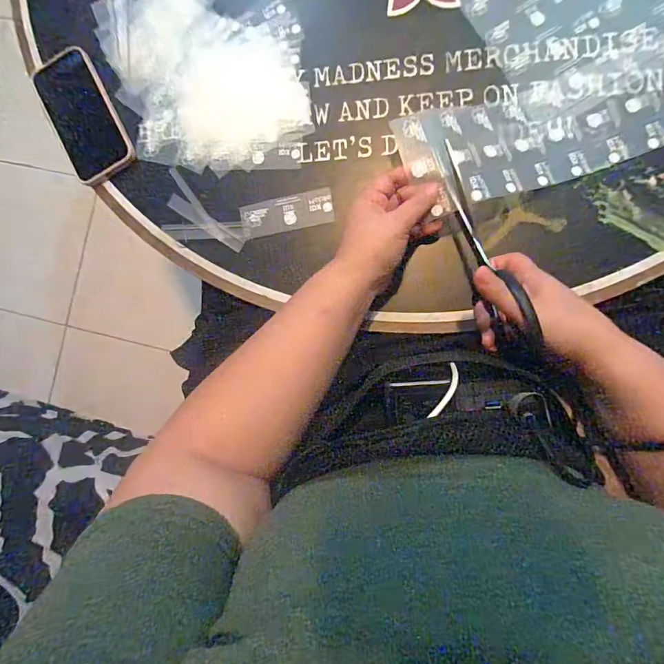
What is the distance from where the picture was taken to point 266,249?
1.477 ft

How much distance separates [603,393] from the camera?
0.311 m

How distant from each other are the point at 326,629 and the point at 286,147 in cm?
44.4

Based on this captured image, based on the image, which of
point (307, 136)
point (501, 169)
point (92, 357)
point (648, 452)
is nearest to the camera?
point (648, 452)

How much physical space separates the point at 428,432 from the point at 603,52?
41.2 cm

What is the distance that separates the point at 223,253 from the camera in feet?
1.488

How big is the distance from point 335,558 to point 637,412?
0.816ft

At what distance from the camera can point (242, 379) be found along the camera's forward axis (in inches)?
12.82

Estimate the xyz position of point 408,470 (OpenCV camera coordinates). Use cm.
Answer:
(6.3, 11.4, 33.7)

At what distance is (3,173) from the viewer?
4.248 feet

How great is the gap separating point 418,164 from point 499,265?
12.3 centimetres

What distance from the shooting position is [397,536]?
12.67 inches

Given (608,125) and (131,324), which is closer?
(608,125)

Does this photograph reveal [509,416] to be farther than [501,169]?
No

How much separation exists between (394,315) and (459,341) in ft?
0.248

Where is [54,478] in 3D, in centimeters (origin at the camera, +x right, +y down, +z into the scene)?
(-55.3, 29.1, 80.9)

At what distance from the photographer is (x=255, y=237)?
1.483ft

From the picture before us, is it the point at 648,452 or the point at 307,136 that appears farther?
the point at 307,136

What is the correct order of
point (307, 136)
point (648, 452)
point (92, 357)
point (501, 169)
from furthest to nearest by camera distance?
point (92, 357) → point (307, 136) → point (501, 169) → point (648, 452)

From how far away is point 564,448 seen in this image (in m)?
0.318

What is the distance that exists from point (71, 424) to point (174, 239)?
0.786 meters

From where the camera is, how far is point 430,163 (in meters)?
0.384

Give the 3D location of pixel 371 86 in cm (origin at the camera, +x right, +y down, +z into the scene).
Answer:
(4.2, -26.3, 43.5)
